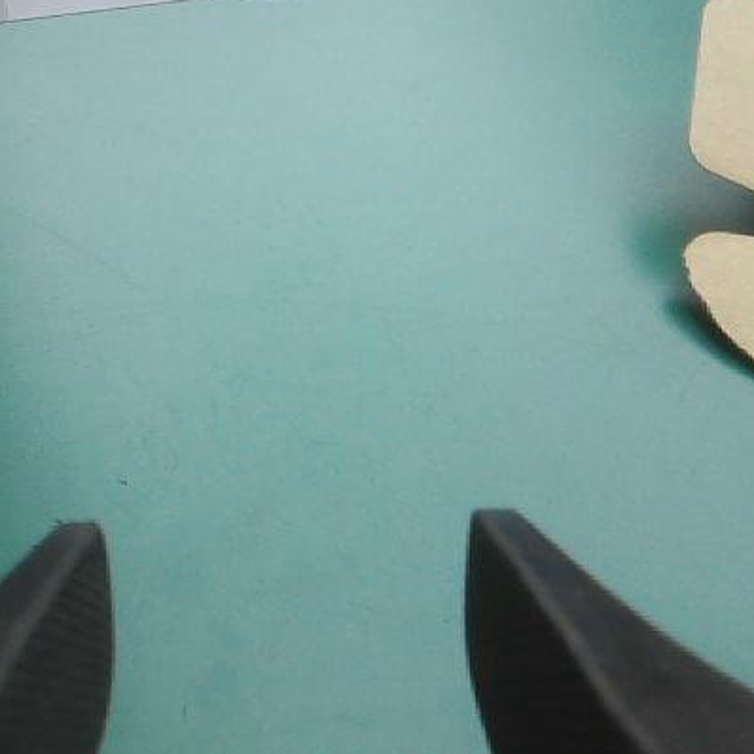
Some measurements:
what is distance of the bare teal-green table cover @ (268, 283) to the camera
A) 18.1 inches B) 39.7 inches
A)
